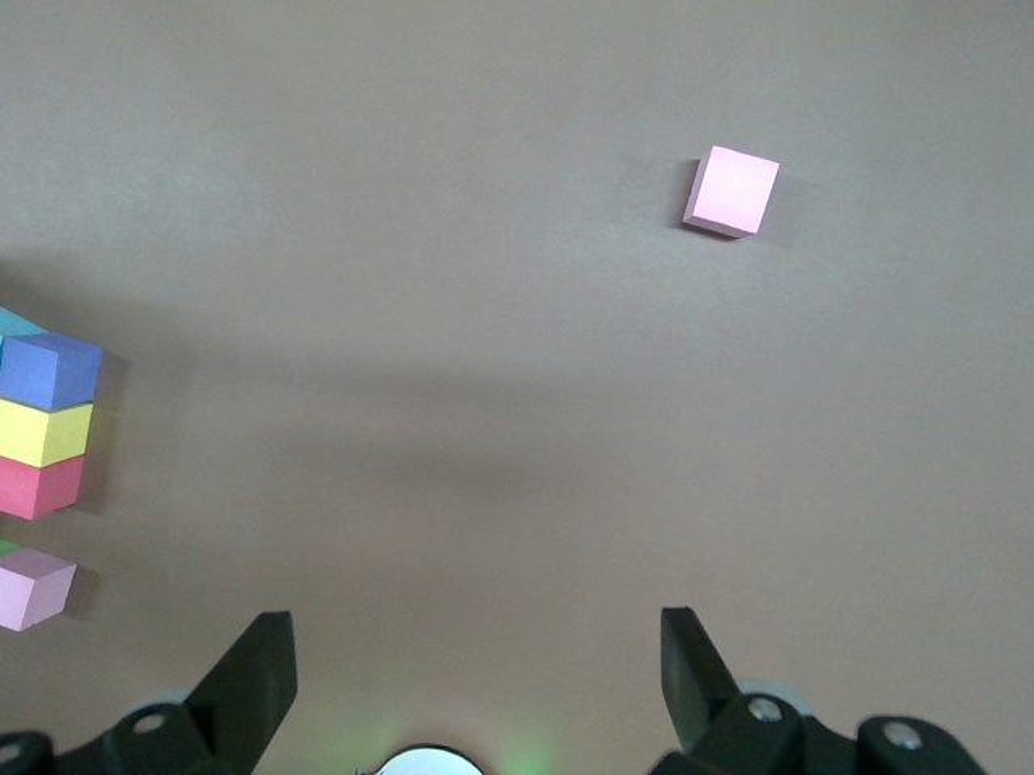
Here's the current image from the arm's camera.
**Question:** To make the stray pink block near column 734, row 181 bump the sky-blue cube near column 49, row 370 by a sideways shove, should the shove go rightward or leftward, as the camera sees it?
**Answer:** leftward

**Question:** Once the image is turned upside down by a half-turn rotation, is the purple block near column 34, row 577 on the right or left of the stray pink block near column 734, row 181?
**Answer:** right

